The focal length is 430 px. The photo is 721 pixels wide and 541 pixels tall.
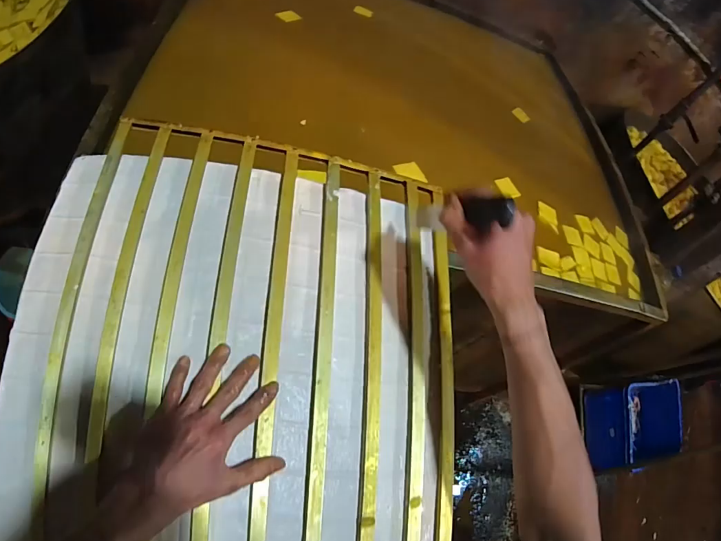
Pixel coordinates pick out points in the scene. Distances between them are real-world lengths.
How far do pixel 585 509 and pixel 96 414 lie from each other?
456mm

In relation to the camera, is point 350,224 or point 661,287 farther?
point 661,287

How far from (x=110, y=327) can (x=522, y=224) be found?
0.404 metres

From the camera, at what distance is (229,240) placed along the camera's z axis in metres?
0.465

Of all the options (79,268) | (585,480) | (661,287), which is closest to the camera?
(585,480)

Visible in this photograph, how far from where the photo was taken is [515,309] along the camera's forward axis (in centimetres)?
34.3

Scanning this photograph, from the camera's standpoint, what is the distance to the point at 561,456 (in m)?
0.300

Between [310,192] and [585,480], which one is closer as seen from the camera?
[585,480]

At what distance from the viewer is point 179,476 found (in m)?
0.307

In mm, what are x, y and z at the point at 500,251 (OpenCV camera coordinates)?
(120, -18, 350)

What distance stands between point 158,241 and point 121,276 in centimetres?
6.6

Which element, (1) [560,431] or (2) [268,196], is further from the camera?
(2) [268,196]

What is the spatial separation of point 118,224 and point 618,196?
3.757ft

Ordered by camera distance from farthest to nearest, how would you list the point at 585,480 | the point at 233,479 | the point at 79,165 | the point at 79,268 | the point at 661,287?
the point at 661,287
the point at 79,165
the point at 79,268
the point at 233,479
the point at 585,480

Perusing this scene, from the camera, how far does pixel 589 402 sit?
5.081 feet

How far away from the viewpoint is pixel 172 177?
1.551ft

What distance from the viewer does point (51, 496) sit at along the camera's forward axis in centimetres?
28.2

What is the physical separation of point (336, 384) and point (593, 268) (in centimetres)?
69.5

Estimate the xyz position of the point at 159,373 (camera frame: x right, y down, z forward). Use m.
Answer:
(-0.197, 0.099, 0.374)

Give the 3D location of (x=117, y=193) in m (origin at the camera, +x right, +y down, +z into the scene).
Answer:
(-0.285, -0.099, 0.444)

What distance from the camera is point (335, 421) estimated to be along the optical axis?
431 mm

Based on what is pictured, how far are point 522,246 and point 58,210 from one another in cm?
49.9

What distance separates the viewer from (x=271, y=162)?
20.63 inches
